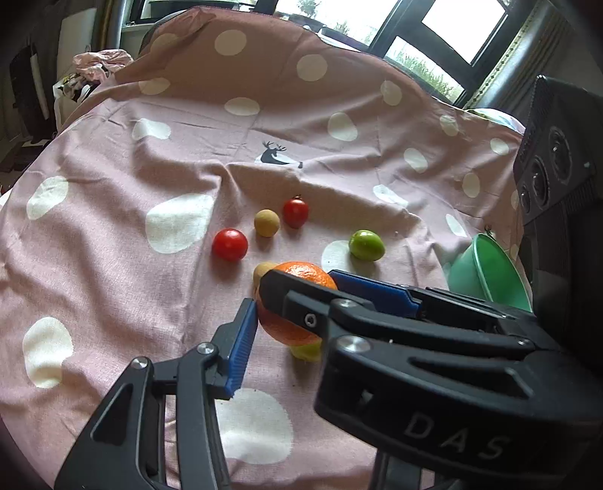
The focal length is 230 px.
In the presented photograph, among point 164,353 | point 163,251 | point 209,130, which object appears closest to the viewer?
point 164,353

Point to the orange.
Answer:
(301, 273)

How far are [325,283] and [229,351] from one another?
59 mm

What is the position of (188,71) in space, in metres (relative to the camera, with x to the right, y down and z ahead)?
(-0.231, -0.355, 0.326)

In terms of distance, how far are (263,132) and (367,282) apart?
1.028 ft

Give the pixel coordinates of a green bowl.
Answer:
(486, 271)

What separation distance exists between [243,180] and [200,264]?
4.36 inches

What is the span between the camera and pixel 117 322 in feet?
0.383

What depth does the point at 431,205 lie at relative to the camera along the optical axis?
41.9cm

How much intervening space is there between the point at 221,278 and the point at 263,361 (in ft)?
0.252

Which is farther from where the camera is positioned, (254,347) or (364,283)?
(254,347)

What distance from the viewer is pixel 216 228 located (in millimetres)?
198

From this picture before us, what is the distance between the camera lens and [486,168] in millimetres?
469

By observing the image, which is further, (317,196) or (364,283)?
(317,196)

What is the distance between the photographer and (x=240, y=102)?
36.8 cm

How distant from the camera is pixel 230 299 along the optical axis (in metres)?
0.180

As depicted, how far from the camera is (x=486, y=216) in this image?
48.0 centimetres

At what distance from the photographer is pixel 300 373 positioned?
165 mm

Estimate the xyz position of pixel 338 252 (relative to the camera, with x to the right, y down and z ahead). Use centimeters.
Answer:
(4.0, 0.7, 25.6)
